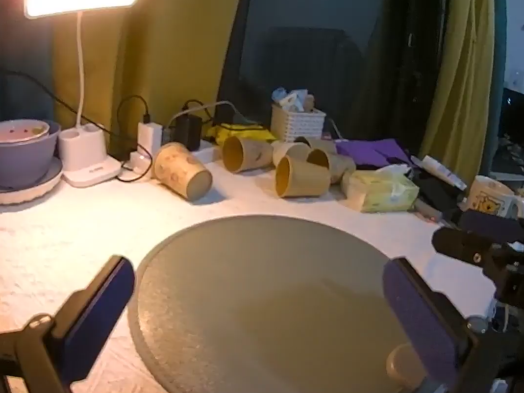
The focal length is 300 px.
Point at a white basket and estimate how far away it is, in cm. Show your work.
Location: (288, 125)
Edge pixels: (271, 121), (323, 128)
Size in the image = sqrt((323 - 271)^2 + (128 - 121)^2) = 52 px
True size: about 12.2 cm
Depth = focal length * true size / size in the image = 300 * 12.2 / 52 = 70.4 cm
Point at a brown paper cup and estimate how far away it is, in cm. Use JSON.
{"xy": [297, 178], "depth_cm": 48.5}
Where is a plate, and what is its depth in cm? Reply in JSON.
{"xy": [52, 178], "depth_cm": 37.9}
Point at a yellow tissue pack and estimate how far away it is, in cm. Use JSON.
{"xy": [370, 191], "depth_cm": 47.5}
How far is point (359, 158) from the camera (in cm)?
66.8
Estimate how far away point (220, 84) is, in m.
0.662
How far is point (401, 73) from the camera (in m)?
1.097
